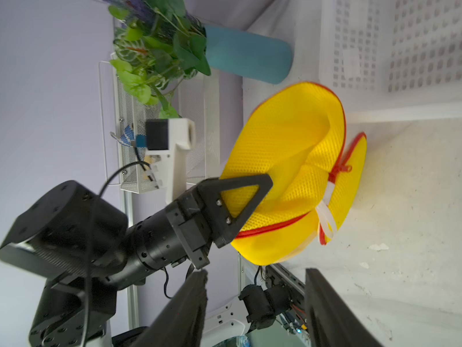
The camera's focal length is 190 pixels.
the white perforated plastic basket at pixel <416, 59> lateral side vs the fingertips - right
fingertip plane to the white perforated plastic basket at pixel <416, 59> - 0.25 m
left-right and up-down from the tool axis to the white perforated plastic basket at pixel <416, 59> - 0.23 m right / 0.09 m up
